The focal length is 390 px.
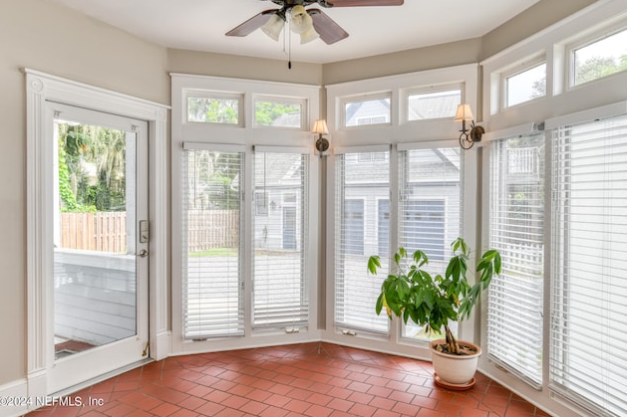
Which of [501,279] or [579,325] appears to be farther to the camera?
[501,279]

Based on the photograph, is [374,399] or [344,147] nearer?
[374,399]

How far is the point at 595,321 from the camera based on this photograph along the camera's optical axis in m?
2.37

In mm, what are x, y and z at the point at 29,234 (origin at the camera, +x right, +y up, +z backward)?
(-1949, -178, -2718)

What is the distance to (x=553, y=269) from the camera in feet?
8.83

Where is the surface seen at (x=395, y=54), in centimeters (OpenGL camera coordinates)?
(78, 148, -376)

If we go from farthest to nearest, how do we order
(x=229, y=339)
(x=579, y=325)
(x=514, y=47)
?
(x=229, y=339) > (x=514, y=47) > (x=579, y=325)

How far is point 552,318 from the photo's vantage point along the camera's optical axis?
269cm

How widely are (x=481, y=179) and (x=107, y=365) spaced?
3.54 meters

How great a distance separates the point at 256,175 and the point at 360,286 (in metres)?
1.52

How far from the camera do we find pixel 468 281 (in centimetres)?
342

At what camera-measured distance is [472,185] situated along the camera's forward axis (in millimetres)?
3399

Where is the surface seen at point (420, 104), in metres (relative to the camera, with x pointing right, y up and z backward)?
(1.00, 0.98, -3.70)

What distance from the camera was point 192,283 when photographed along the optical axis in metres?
3.80

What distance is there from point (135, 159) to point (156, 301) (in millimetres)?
1304

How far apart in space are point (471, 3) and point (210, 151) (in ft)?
8.27

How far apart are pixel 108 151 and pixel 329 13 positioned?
2146mm

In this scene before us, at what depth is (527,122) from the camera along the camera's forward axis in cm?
289

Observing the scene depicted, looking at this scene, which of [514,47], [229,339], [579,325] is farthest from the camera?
[229,339]

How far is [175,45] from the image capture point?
3.64m

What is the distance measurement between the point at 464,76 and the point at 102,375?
13.1 ft

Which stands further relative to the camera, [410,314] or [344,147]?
[344,147]

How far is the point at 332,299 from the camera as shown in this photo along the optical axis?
13.4 feet
